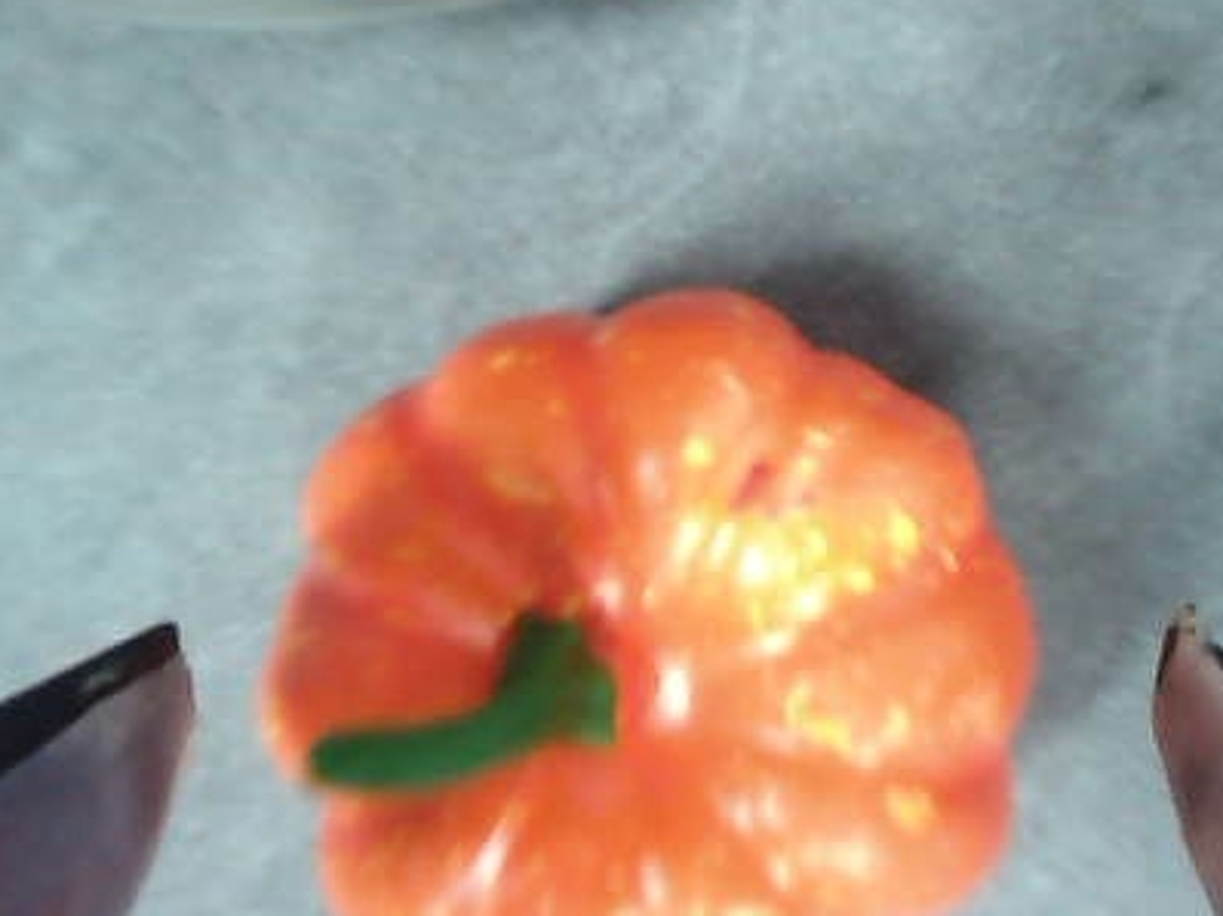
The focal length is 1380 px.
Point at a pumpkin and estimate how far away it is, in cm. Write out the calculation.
Location: (656, 662)
Endpoints: (269, 743), (1030, 616)
Size in pixels = sqrt((1030 - 269)^2 + (743 - 616)^2) = 772 px
Actual size: about 7.9 cm
Depth = focal length * actual size / size in pixels = 1380 * 7.9 / 772 = 14.1 cm
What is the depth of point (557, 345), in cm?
14.6
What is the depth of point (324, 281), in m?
0.191
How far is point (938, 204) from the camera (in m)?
0.181
